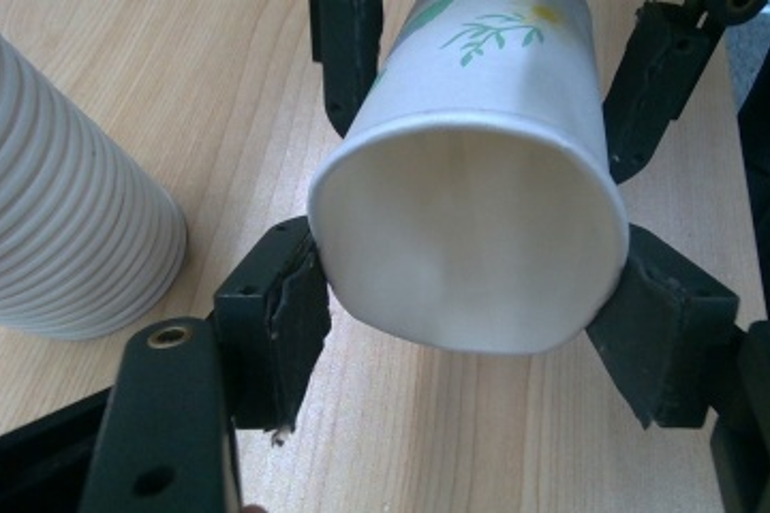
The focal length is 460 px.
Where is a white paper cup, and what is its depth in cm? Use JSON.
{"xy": [467, 219], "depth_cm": 8.1}
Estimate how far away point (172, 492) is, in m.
0.05
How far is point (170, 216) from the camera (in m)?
0.18
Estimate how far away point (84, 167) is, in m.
0.13
